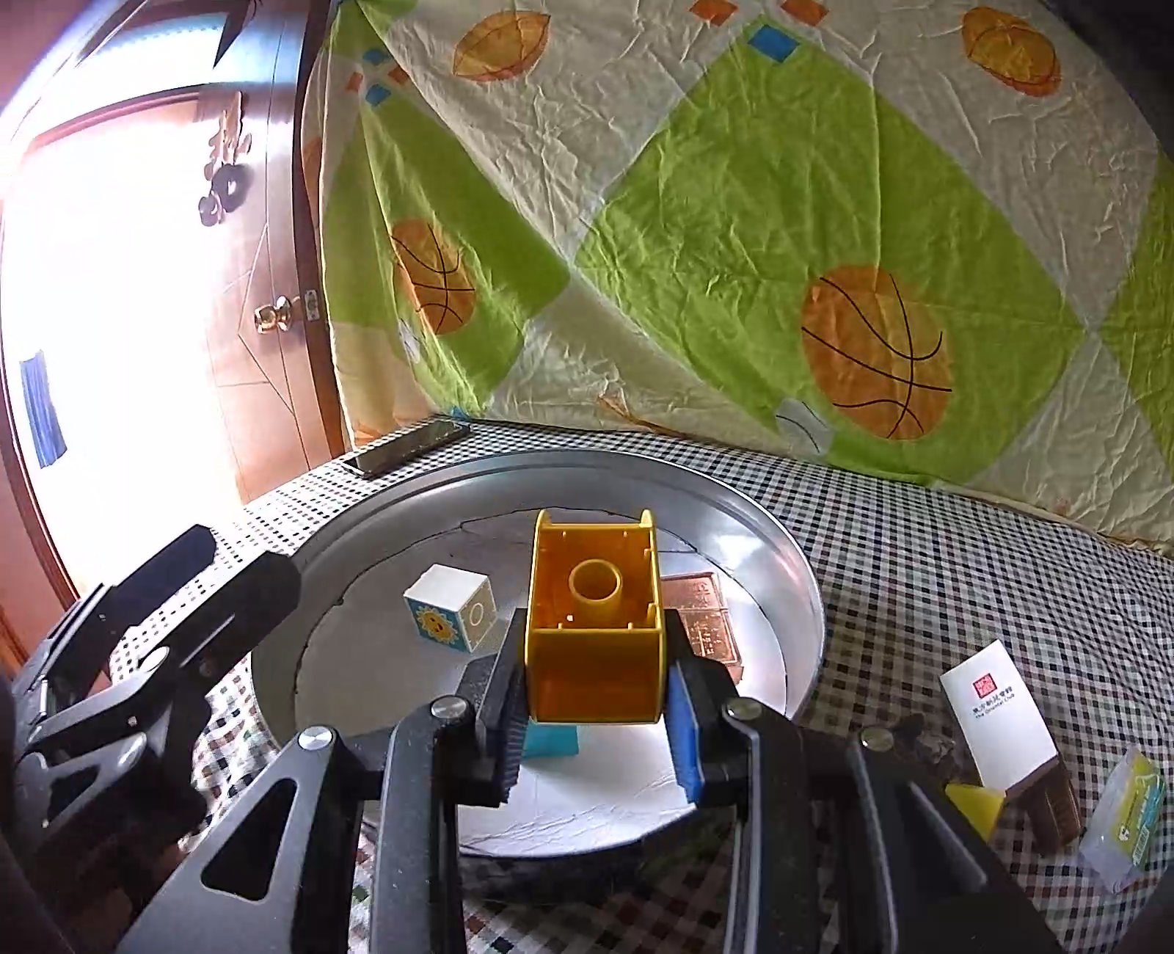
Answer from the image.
A grasp on the yellow block located at [596, 614] requires a jaw opening of about 3 cm.
In terms of distance to the camera, between the yellow block located at [596, 614] and the white box located at [450, 604] the larger belongs to the white box.
